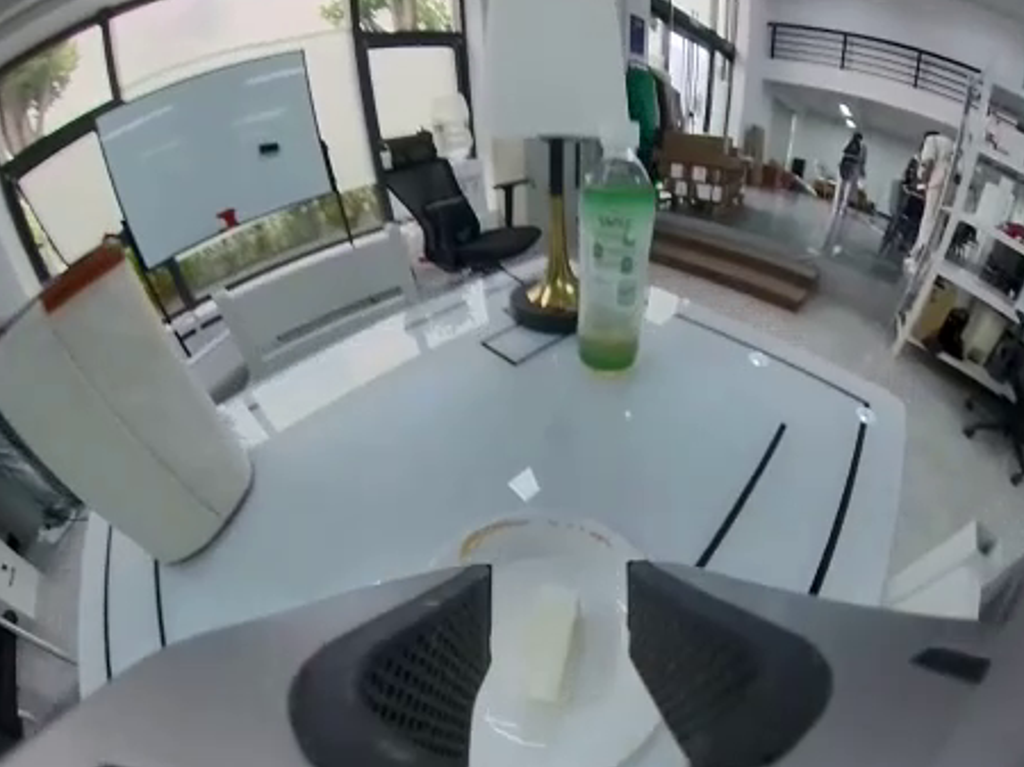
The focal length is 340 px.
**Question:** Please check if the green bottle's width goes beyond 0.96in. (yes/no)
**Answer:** Yes.

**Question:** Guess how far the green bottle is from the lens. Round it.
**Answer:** Estimated at 11in.

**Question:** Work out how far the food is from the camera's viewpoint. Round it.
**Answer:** 7in from the camera.

